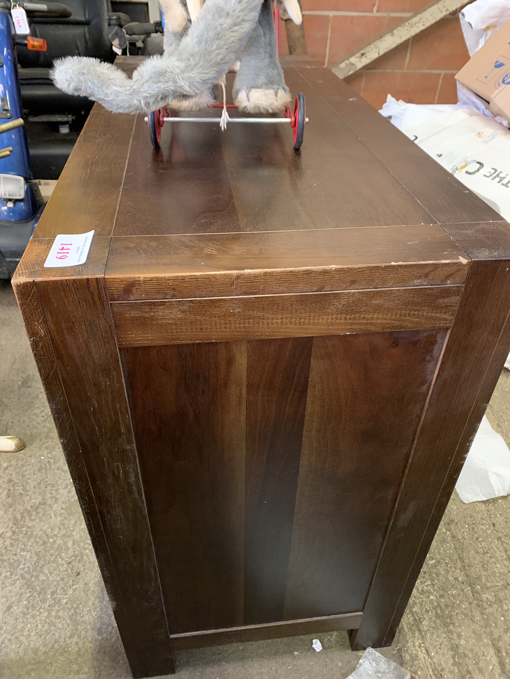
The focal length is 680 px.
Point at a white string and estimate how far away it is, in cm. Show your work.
Location: (225, 112)
Endpoints: (224, 75), (224, 131)
Size in pixels = 131 - 75 = 56 px
Real size ≈ 8.2 cm
Distance = focal length * real size / size in pixels = 680 * 8.2 / 56 = 99.6 cm
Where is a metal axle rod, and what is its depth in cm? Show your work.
Location: (230, 120)
Endpoints: (144, 119), (307, 120)
Size in pixels = sqrt((307 - 144)^2 + (120 - 119)^2) = 163 px
Real size ≈ 24.3 cm
Distance = focal length * real size / size in pixels = 680 * 24.3 / 163 = 101.4 cm
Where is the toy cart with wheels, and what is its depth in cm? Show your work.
Location: (287, 119)
Endpoints: (148, 125), (305, 104)
Size in pixels = sqrt((305 - 148)^2 + (125 - 104)^2) = 158 px
Real size ≈ 22.7 cm
Distance = focal length * real size / size in pixels = 680 * 22.7 / 158 = 97.7 cm
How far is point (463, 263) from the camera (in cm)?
74.1
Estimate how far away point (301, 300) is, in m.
0.746
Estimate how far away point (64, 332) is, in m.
0.731
